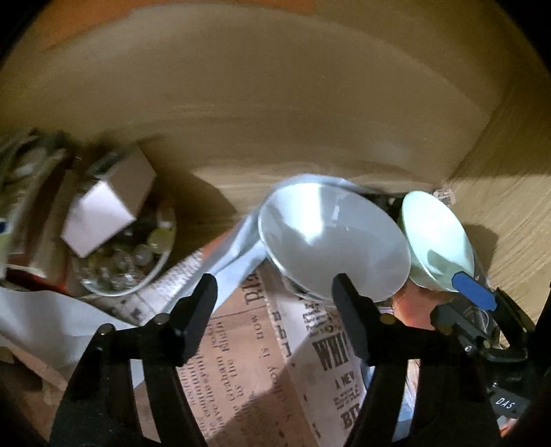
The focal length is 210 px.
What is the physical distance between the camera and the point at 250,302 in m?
0.165

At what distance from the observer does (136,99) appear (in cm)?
10.3

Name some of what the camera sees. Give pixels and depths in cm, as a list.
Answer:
- white box (100,224): 9.1 cm

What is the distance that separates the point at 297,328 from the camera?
160mm

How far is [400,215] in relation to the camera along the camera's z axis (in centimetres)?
21.6

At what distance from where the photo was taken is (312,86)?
0.129m

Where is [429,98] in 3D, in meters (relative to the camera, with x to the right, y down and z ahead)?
(0.152, -0.122, 0.140)

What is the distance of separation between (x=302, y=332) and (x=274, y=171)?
14.6 cm

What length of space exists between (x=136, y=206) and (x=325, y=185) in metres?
0.175

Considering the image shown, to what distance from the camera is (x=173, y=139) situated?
5.48 inches

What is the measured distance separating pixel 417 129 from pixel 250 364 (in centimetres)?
27.5

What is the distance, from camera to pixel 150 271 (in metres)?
0.128

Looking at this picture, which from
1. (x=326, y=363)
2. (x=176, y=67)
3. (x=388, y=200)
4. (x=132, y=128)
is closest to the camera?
(x=176, y=67)

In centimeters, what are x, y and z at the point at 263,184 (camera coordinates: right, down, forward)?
(-1.1, -3.6, 20.3)

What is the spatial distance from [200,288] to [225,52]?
5.41 inches

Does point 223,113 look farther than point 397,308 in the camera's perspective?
No

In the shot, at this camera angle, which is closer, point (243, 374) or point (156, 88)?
point (156, 88)

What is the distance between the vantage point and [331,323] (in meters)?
0.169
